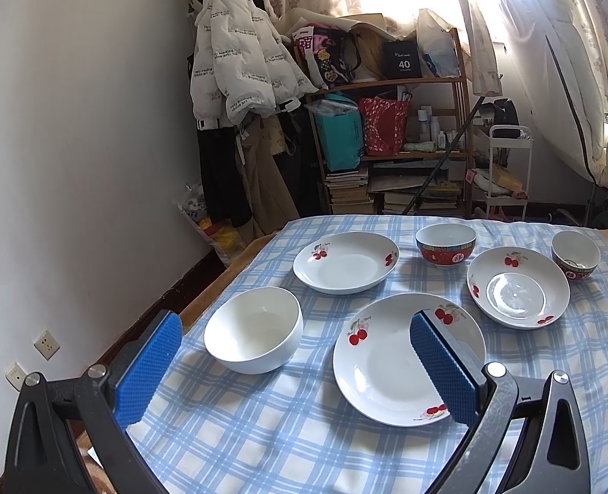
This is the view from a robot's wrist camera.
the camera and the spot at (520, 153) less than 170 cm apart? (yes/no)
yes

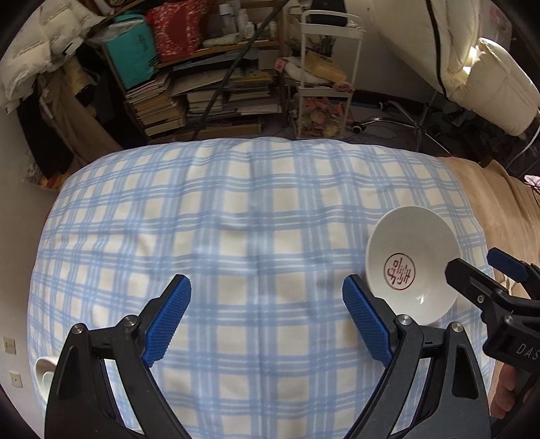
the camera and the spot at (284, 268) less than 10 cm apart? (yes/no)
no

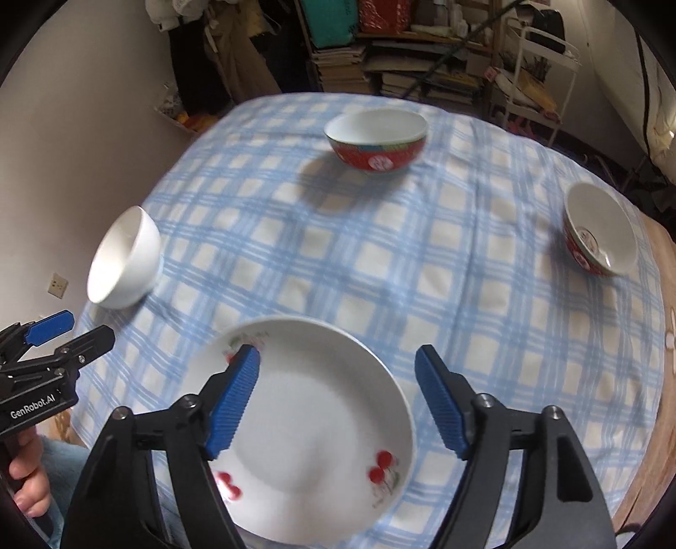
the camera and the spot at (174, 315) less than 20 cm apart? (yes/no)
no

